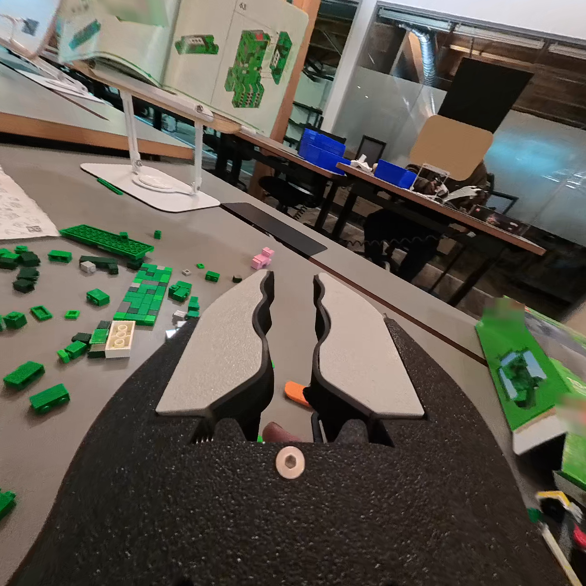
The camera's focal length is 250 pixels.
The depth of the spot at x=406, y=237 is 61 inches.
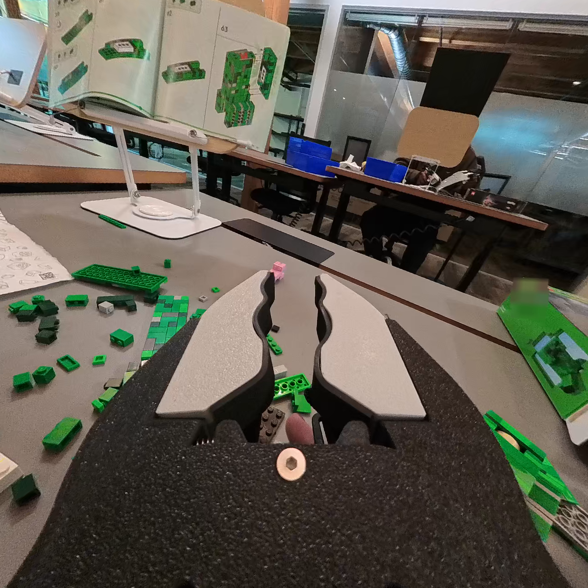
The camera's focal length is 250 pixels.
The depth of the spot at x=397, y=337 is 3 inches.
